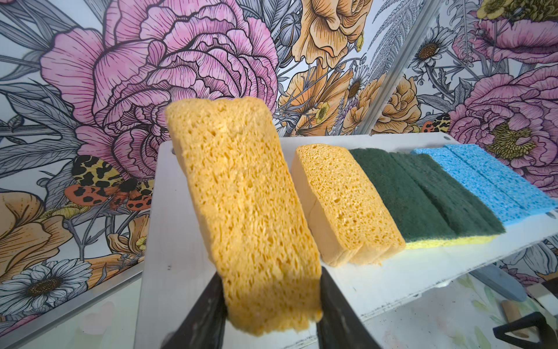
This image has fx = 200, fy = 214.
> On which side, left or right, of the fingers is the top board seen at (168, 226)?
left
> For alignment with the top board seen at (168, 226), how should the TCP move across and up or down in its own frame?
left: 3.2 inches, down: 0.9 inches
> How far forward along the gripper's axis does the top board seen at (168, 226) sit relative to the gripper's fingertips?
roughly 2.4 inches
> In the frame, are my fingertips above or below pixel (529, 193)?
below
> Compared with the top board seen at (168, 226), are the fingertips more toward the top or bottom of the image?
bottom
